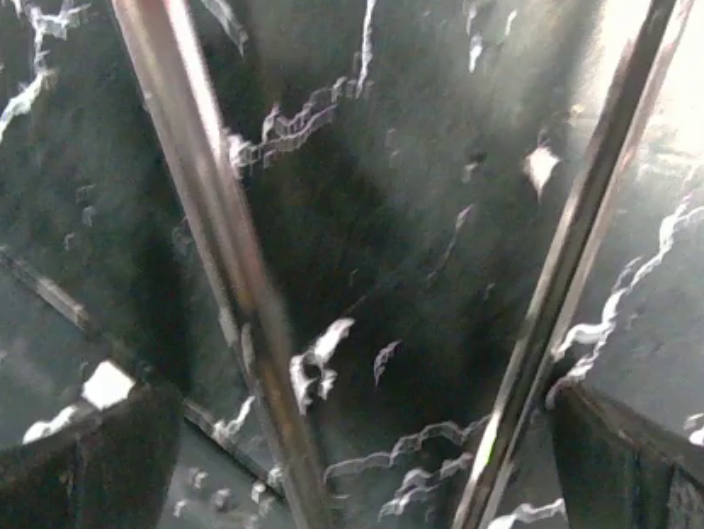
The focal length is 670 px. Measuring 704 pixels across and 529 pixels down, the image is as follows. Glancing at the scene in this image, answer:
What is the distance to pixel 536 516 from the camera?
159mm

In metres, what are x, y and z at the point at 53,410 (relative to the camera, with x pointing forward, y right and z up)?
(0.169, -0.074, -0.037)

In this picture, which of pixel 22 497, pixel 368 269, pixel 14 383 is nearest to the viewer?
pixel 22 497

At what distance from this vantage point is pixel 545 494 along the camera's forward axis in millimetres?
156

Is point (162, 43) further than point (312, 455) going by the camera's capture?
No

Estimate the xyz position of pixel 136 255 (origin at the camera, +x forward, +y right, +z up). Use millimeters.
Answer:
(148, -46, 2)

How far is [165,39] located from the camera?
13.2 cm

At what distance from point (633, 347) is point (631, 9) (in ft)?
0.222

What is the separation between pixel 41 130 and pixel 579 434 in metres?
0.123

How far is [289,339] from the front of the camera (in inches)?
5.93

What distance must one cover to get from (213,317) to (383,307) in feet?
0.125

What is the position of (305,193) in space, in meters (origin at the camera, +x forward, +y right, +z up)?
(0.139, -0.009, 0.014)

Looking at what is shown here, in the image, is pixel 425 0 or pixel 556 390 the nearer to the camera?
pixel 425 0

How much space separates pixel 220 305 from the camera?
0.492 feet

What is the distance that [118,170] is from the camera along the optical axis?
0.467 feet

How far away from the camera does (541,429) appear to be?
0.150m

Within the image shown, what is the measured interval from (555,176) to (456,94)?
2.5 cm

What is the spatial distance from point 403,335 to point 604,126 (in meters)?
0.059

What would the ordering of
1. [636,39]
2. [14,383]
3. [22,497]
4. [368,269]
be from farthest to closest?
[14,383] → [368,269] → [636,39] → [22,497]

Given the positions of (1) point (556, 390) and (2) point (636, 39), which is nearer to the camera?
(2) point (636, 39)

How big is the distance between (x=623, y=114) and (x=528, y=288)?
0.039m

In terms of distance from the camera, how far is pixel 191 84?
134 millimetres

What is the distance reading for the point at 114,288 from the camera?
15.2cm
